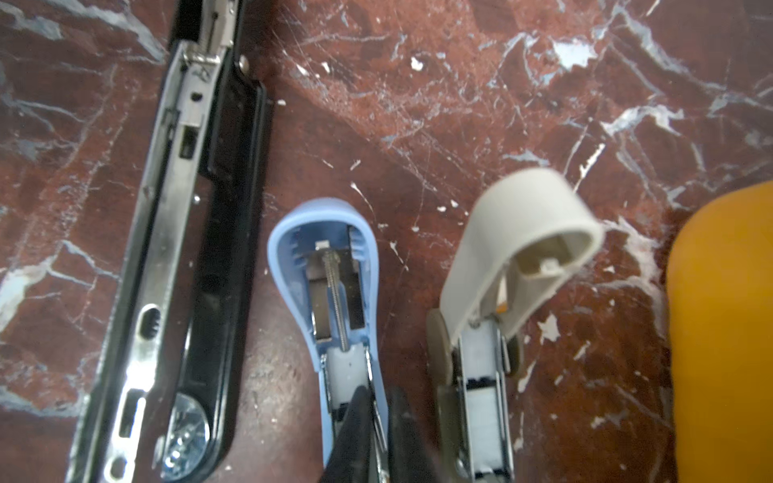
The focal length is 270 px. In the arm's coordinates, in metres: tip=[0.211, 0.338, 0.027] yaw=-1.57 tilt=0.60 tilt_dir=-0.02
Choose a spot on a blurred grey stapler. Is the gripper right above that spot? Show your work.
Blurred grey stapler: pixel (501, 250)
Going straight down, the gripper lands at: (373, 396)
Error right in the picture ~ 0.025 m
Error up in the picture ~ 0.043 m
Picture right, in the arm's axes = (cos(yaw), sin(yaw)) = (cos(-1.57), sin(-1.57)) = (0.001, -1.000)
Picture up, in the arm's axes = (-sin(yaw), cos(yaw)) = (1.000, 0.001)
Move = error right * picture right + error up * picture up = 0.025 * (0.001, -1.000) + 0.043 * (1.000, 0.001) = (0.043, -0.025) m
New position = tip + move = (0.211, 0.338) + (0.043, -0.025) = (0.254, 0.313) m
Distance to move = sqrt(0.043**2 + (-0.025)**2) = 0.050 m
Lined up (within 0.02 m)? 0.050 >= 0.02, so no
